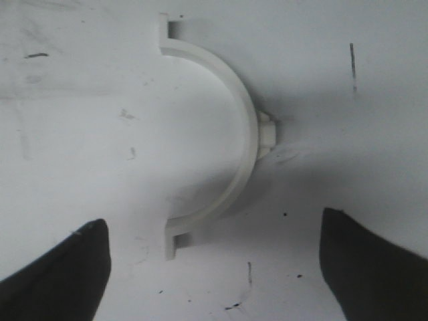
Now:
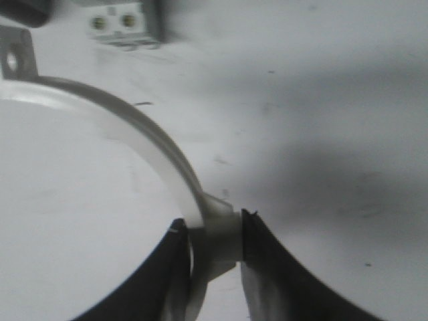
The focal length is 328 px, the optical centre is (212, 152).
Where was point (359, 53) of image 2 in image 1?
out of view
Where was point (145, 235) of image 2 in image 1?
[44, 208]
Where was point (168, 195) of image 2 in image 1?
[69, 158]
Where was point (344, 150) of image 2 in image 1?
[253, 92]
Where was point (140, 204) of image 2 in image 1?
[35, 172]
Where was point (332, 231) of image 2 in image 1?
[250, 178]
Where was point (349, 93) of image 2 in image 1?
[252, 34]
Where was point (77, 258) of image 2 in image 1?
out of view
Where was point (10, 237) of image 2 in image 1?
out of view
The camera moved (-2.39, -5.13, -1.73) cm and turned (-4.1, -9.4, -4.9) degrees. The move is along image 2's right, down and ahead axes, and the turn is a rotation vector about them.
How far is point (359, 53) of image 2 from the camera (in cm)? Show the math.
Same point in image 1: out of view, so can't triangulate
Depth by eye ≈ 22.6 cm
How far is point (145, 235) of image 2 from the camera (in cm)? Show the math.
Same point in image 1: (44, 208)
Lens distortion: small
Corrected for the turn = (44, 208) rotated by (4.1, 9.4, 4.9) degrees = (105, 170)
Disparity in y = 170 - 235 = -65 px
Pixels from centre = 170 - 152 = 18 px
Depth = (focal length × move down - pixels from centre × move ahead) / disparity = (328 × (-5.13) - 18 × (-1.73)) / (-65) = (-1682.64 - (-31.14)) / (-65) = -1651.5 / (-65) = 25.4 cm
